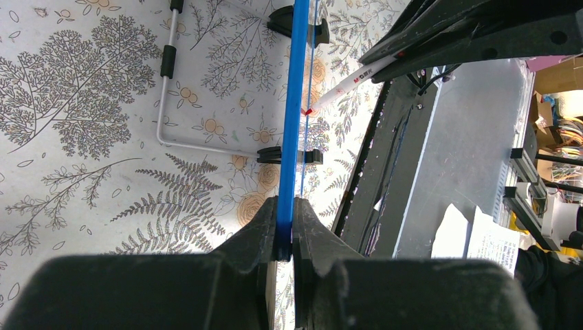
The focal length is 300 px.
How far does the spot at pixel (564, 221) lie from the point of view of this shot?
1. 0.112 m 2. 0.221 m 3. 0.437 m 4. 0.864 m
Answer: 4
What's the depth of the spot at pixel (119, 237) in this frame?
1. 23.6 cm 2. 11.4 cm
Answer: 1
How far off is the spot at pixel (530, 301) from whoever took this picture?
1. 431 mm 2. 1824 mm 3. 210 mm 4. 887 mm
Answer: 4
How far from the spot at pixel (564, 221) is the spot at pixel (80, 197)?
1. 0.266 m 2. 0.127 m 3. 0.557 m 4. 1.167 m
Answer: 4
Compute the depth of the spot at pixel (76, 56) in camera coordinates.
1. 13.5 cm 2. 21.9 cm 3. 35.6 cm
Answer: 2
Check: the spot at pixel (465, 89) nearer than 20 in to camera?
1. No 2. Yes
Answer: 1
